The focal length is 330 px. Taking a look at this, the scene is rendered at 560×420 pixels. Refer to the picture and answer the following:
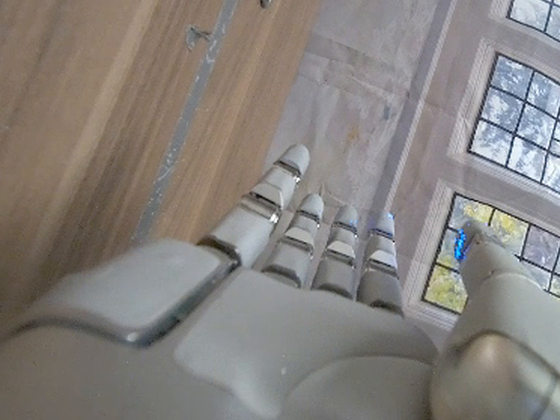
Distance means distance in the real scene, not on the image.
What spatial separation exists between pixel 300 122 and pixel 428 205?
0.23m

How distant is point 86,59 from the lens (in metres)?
0.18

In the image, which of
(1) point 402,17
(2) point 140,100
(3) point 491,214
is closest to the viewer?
(2) point 140,100

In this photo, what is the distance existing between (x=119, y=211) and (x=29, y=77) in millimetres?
94

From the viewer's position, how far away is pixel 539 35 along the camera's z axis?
0.48 metres

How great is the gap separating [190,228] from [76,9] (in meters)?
0.21

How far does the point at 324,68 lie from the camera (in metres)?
0.54

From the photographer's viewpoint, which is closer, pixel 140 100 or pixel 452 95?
pixel 140 100

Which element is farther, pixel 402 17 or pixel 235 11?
pixel 402 17

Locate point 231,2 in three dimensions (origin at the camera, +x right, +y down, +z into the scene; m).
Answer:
(-0.034, -0.150, 0.279)

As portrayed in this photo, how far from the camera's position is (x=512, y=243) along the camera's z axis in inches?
18.06

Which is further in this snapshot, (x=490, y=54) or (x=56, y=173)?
(x=490, y=54)

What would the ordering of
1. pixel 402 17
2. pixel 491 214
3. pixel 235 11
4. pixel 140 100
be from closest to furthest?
pixel 140 100 → pixel 235 11 → pixel 491 214 → pixel 402 17

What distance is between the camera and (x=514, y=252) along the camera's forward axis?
0.46 m

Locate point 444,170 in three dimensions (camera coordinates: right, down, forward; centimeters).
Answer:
(25.9, -5.8, 48.2)

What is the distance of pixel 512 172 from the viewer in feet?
1.53

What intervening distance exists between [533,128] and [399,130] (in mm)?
228

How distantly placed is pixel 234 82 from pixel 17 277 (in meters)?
0.22

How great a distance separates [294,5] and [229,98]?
0.588 feet

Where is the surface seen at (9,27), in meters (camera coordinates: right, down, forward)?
(-0.089, -0.058, 0.142)

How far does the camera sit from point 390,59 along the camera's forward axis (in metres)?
0.52

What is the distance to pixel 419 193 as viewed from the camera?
486mm

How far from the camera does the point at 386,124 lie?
1.663 feet
